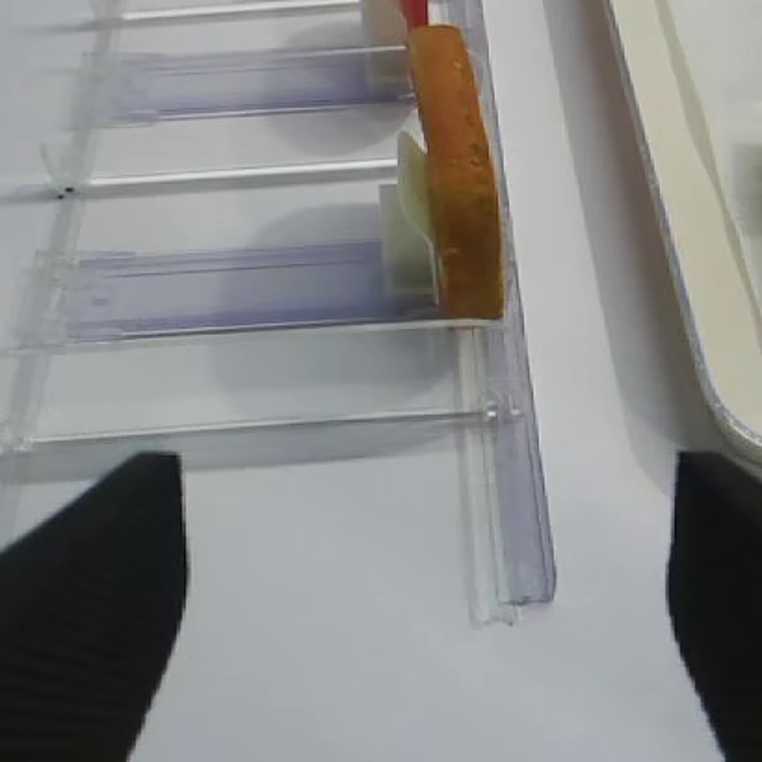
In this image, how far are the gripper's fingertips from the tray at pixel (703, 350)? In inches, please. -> 8.1 inches
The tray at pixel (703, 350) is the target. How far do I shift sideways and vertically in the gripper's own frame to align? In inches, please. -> 3.7 inches to the right, 2.2 inches down
